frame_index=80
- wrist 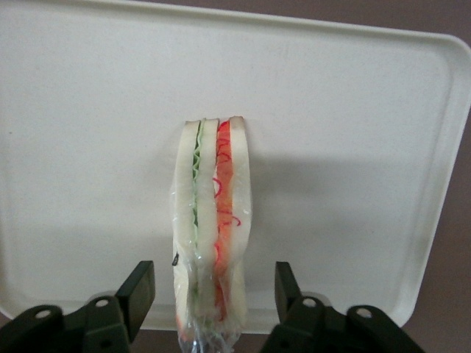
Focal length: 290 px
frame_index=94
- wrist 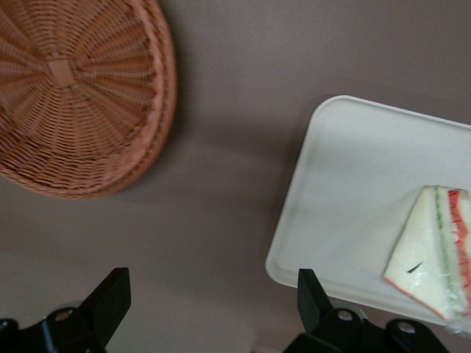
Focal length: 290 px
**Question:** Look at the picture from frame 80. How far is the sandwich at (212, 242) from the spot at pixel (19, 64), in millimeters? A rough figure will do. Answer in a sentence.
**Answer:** I get 194 mm.

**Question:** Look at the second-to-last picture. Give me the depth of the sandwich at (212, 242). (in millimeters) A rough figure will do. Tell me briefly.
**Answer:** 168 mm.

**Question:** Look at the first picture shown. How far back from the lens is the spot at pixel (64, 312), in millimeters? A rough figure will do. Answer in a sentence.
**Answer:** I'd estimate 261 mm.

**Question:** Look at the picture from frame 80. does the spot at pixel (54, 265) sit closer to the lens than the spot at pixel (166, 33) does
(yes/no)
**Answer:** No

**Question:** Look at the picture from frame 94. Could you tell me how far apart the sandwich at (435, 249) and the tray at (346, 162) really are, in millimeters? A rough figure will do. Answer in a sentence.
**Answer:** The distance is about 133 mm.

